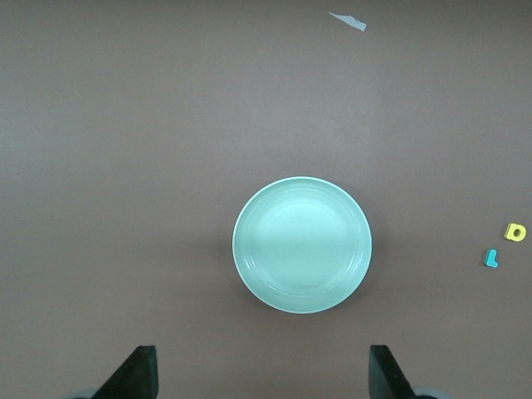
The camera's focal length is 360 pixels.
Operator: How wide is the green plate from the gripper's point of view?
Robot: About 196 millimeters
